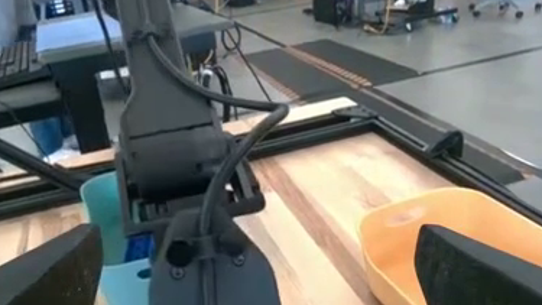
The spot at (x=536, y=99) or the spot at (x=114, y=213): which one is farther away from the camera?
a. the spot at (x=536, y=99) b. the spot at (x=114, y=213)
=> a
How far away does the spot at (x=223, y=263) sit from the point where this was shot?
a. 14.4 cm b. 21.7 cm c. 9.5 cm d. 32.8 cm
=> b
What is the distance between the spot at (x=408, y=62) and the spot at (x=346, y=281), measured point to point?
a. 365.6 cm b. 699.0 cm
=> a
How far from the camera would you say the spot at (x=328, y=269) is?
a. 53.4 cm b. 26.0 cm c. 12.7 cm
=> a
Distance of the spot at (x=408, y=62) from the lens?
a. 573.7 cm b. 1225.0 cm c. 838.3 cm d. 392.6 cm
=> d
